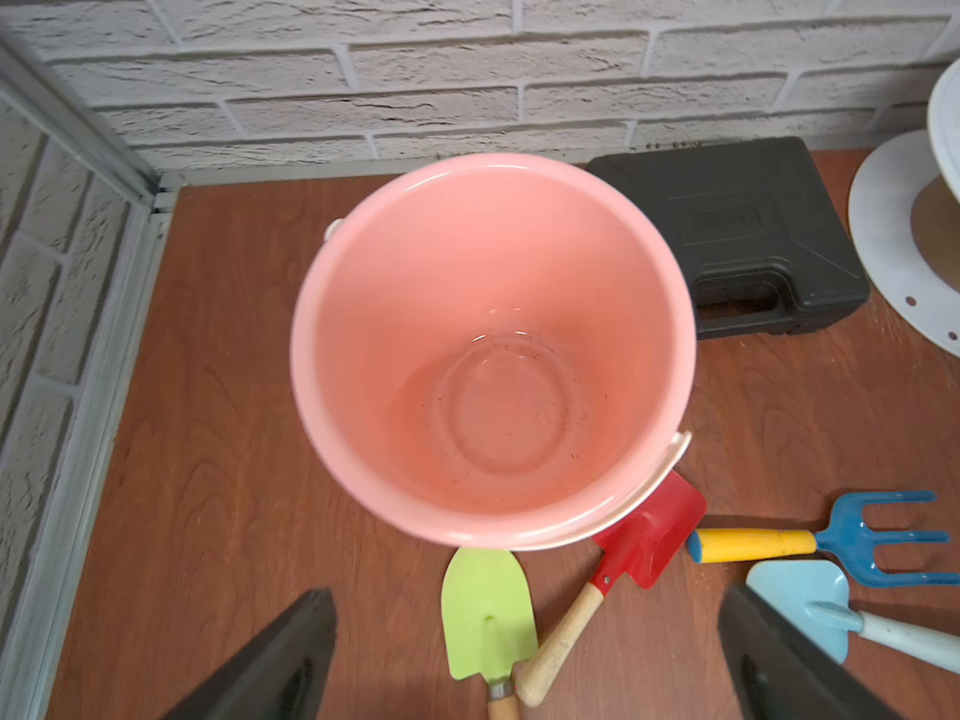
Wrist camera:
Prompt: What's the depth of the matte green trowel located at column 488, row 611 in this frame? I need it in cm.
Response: 33.9 centimetres, roughly.

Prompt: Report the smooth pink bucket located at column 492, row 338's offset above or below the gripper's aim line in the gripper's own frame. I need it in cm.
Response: Move the gripper 6.9 centimetres down.

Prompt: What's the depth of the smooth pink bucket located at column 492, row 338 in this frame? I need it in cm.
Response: 40.6 centimetres, roughly.

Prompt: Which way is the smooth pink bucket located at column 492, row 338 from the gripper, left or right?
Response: I'd say left.

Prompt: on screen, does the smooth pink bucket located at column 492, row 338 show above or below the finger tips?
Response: The smooth pink bucket located at column 492, row 338 appears above the finger tips in the picture.

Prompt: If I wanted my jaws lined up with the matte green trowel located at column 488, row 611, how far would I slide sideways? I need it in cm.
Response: It's 3.5 centimetres to the left.

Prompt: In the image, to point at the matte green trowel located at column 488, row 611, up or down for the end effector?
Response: Should be down.

